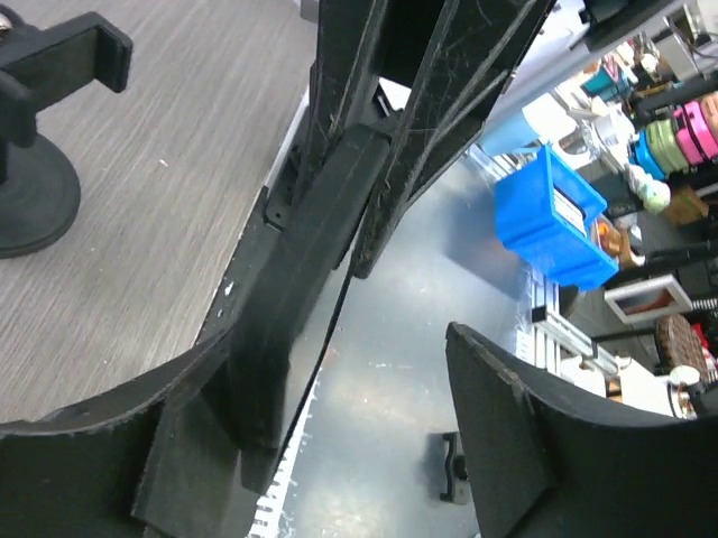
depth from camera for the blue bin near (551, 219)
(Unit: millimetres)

672

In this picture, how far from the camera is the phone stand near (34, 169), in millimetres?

338

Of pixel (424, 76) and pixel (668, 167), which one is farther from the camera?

pixel (668, 167)

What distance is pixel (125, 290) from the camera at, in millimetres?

367

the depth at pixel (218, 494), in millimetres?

104

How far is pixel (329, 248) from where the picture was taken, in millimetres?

87

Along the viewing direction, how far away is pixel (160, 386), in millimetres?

86

